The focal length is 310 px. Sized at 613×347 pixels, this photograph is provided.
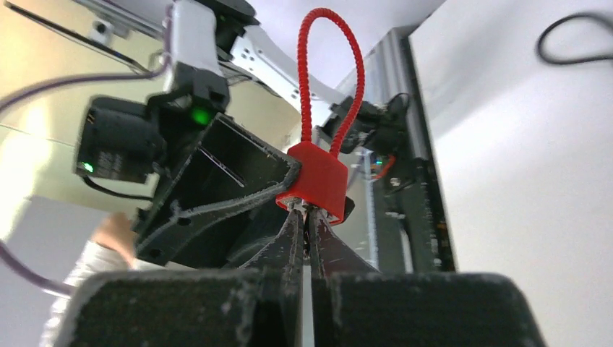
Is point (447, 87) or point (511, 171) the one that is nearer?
point (511, 171)

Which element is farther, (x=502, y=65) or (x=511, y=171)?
(x=502, y=65)

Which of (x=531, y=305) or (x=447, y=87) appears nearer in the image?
(x=531, y=305)

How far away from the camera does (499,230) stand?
37.1 centimetres

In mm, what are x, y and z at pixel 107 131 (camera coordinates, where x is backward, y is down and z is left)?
(-231, -32, 151)

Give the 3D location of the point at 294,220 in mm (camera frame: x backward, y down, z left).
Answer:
(-119, 18, 6)

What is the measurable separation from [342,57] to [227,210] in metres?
0.73

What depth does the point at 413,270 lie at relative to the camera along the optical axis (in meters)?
0.46

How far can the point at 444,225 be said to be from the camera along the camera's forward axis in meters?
0.45

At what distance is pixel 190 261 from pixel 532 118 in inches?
16.25

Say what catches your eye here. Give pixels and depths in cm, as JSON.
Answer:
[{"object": "lock", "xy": [319, 177], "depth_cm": 14.2}]

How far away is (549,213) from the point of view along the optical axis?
33.1 centimetres

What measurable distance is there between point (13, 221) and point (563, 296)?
1.59 metres

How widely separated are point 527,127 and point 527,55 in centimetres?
10.8

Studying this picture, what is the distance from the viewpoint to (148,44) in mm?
761

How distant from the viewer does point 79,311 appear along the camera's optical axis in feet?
0.10

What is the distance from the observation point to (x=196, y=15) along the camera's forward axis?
434mm

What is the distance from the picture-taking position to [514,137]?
0.39 metres
